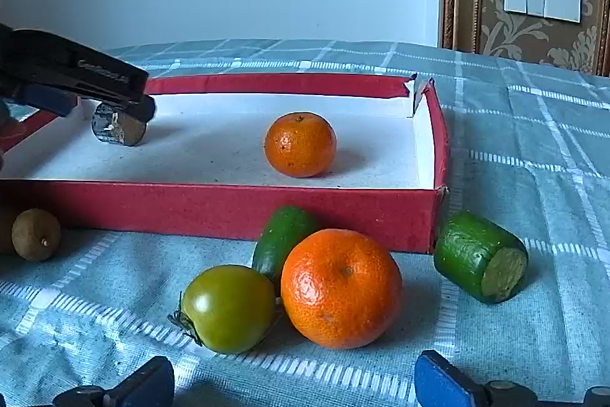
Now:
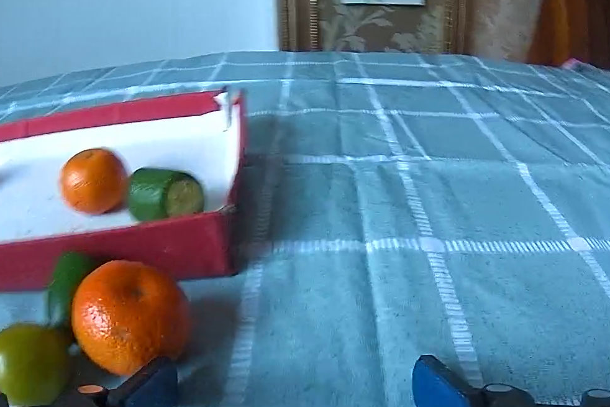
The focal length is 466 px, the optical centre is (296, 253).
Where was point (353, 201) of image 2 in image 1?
[537, 204]
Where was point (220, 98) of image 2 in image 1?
[409, 85]
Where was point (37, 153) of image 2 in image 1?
[214, 110]
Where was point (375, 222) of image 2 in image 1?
[558, 227]
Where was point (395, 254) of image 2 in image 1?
[578, 259]
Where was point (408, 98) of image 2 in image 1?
[574, 115]
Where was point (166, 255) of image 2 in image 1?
[377, 224]
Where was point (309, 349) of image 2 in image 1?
[507, 333]
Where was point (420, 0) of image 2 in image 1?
[577, 18]
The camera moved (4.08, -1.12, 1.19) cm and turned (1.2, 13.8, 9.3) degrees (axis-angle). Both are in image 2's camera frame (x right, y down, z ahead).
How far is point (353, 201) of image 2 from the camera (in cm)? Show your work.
In image 1: (537, 204)
Lens distortion: too large to triangulate
Depth ≈ 26.4 cm
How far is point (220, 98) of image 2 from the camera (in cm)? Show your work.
In image 1: (409, 85)
Lens distortion: too large to triangulate
Depth ≈ 34.1 cm
